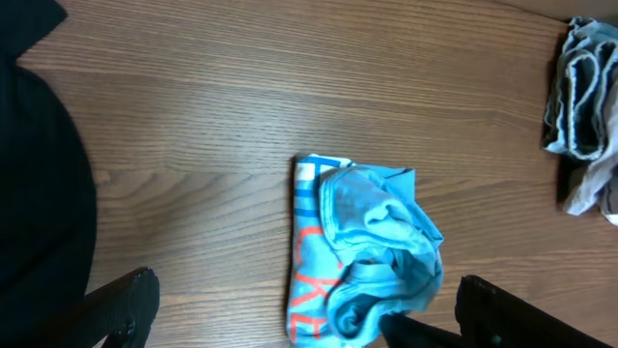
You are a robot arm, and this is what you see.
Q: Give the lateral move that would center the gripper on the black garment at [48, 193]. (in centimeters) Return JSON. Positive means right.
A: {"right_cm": -22.2}
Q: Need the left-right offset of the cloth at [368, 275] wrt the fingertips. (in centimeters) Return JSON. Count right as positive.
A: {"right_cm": 6.3}
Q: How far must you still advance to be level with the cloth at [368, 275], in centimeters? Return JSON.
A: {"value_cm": 18.6}
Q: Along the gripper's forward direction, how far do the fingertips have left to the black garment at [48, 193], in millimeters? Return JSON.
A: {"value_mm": 159}
